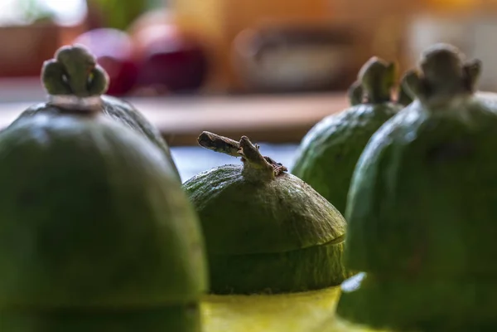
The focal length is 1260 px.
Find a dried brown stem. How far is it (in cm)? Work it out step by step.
Pixel: (244, 152)
Endpoints: (200, 134), (281, 173)
Span in the image = √((281 - 200)² + (173 - 134)²) = 90 px
Real span ≈ 1.9 cm
Distance = focal length × real span / span in the image = 1260 × 1.9 / 90 = 26.6 cm
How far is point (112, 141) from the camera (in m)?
0.218
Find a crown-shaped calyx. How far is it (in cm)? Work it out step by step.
Pixel: (442, 75)
Endpoints: (402, 85), (480, 65)
Span in the image = √((480 - 402)² + (85 - 65)²) = 81 px
Real span ≈ 1.5 cm
Distance = focal length × real span / span in the image = 1260 × 1.5 / 81 = 23.3 cm
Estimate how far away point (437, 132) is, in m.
0.230
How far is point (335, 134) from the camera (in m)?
0.309
